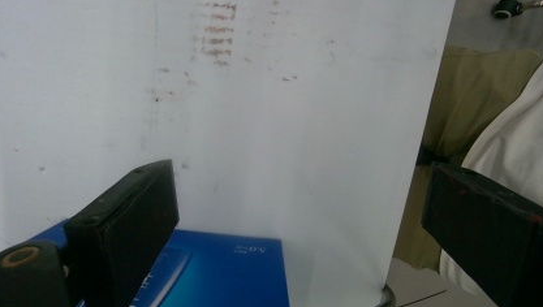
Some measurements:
the surface at (310, 195) ↔ the surface at (425, 259) distance ... 397 mm
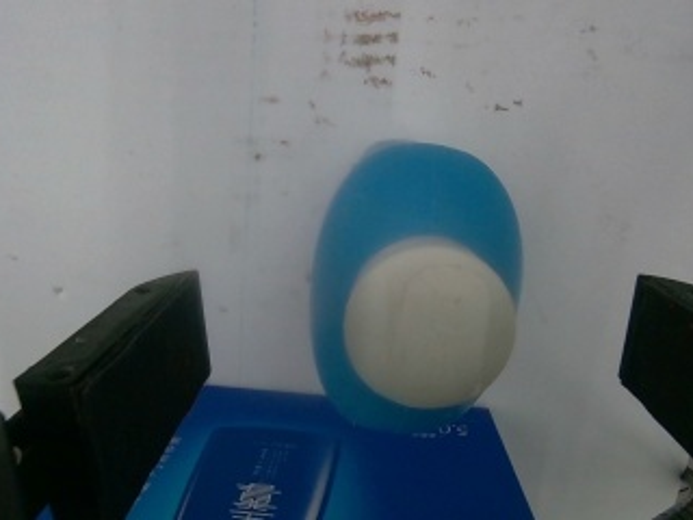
the surface at (219, 126) ↔ the surface at (325, 475) distance ... 192 mm
